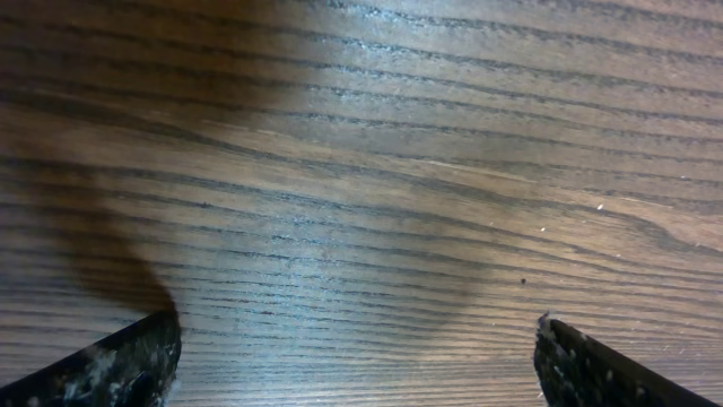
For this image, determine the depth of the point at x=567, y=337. About 8 cm
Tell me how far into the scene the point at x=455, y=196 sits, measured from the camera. About 10 cm
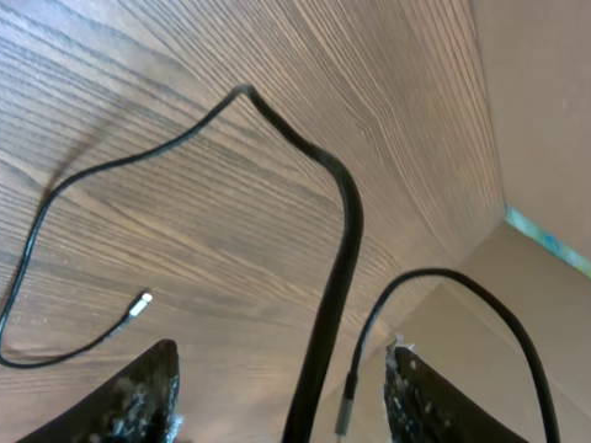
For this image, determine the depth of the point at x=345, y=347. About 87 cm
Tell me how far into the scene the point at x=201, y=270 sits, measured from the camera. About 44 cm
